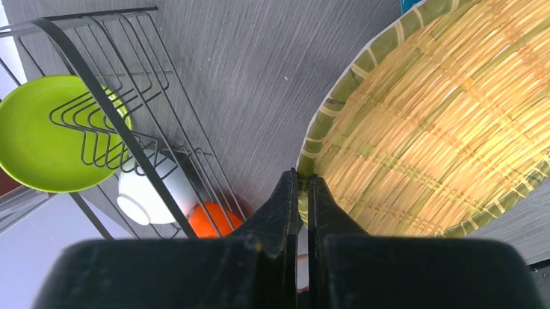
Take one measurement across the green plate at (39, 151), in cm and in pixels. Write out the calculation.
Physical span ~ 14.0 cm
Opposite edges: (17, 88), (84, 188)
Apparent span = sqrt((84 - 17)**2 + (188 - 88)**2) = 120 px
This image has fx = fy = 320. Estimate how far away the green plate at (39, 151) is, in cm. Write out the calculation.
Distance = focal length * physical span / apparent span = 320 * 14.0 / 120 = 37.3 cm
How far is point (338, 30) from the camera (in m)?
0.253
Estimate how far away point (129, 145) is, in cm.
27.3
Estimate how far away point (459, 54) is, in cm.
15.0
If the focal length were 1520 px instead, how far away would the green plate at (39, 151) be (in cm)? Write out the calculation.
Distance = focal length * physical span / apparent span = 1520 * 14.0 / 120 = 177.3 cm
